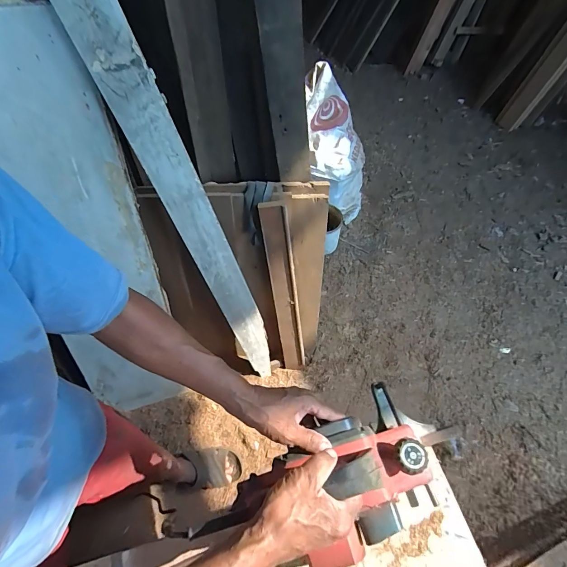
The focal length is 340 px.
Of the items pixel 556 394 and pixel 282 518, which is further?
pixel 556 394

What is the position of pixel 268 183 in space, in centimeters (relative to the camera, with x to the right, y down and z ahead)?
(-4.0, -27.0, 91.6)

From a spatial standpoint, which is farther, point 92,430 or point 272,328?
point 272,328

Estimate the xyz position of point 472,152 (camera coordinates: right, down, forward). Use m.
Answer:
(1.183, -0.818, 2.125)

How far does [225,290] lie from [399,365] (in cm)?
78.6

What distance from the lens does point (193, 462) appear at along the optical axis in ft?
3.729

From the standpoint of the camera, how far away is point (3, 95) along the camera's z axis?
62.6cm

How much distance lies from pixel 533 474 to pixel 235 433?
39.54 inches

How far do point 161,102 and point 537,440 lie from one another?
1560 mm

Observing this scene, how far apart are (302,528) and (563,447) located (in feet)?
4.375

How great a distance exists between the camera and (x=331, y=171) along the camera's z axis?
1427mm

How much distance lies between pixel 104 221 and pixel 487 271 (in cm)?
161.5

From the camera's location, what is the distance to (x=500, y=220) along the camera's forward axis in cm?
181.4

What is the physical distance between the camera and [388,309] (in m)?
1.484

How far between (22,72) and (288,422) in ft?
2.494

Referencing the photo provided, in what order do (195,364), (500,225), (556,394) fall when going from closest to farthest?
(195,364) → (556,394) → (500,225)

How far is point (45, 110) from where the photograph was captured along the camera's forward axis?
2.164 ft

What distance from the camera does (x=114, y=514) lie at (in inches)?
39.52

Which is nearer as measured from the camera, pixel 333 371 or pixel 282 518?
pixel 282 518

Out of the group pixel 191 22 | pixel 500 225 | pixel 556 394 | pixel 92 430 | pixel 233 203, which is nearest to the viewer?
pixel 92 430

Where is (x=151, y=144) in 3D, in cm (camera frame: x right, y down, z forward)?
(-27.8, -29.4, 71.8)

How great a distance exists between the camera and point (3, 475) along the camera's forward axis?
0.953ft

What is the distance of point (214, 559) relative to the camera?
0.319 meters
